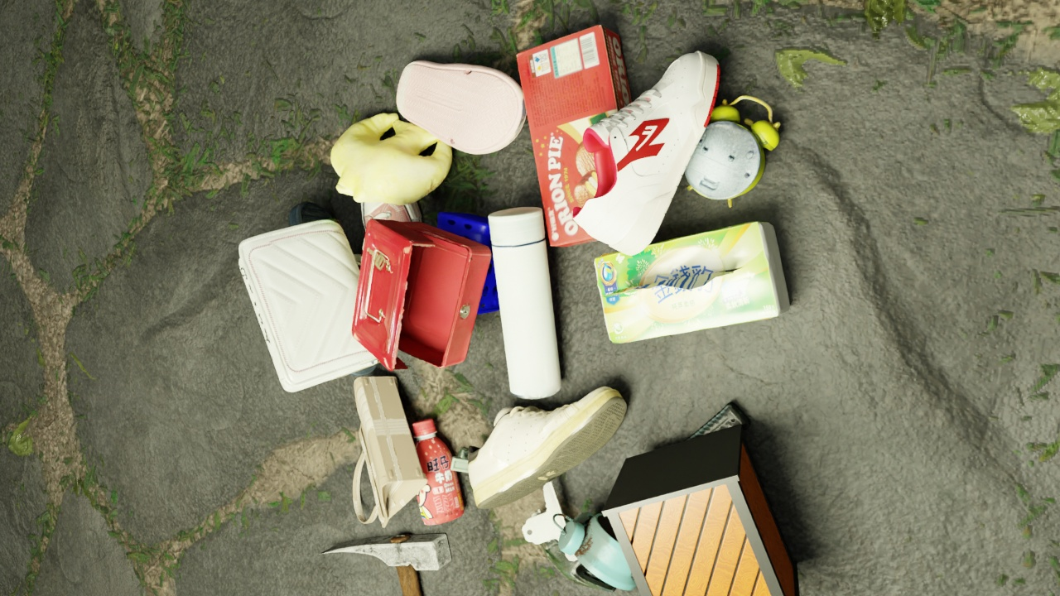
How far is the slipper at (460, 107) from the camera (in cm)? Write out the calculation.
Edges: (397, 107), (524, 107)
Physical span parallel to the image plane ≈ 16.4 cm
Span in the image = 524 - 397 = 127 px
Focal length ≈ 760 px
Depth = focal length · physical span / span in the image = 760 · 16.4 / 127 = 98.1 cm
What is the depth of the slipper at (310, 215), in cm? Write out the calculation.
Edges: (301, 202), (373, 373)
Physical span parallel to the image plane ≈ 26.6 cm
Span in the image = √((373 - 301)² + (373 - 202)²) = 186 px
Depth = focal length · physical span / span in the image = 760 · 26.6 / 186 = 108.7 cm
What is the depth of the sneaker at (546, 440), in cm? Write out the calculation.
Edges: (468, 477), (624, 399)
Physical span parallel to the image plane ≈ 21.9 cm
Span in the image = √((624 - 468)² + (477 - 399)²) = 174 px
Depth = focal length · physical span / span in the image = 760 · 21.9 / 174 = 95.7 cm
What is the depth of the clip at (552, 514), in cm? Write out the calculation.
Edges: (556, 480), (525, 539)
Physical span parallel to the image plane ≈ 8.4 cm
Span in the image = √((556 - 525)² + (539 - 480)²) = 67 px
Depth = focal length · physical span / span in the image = 760 · 8.4 / 67 = 95.3 cm
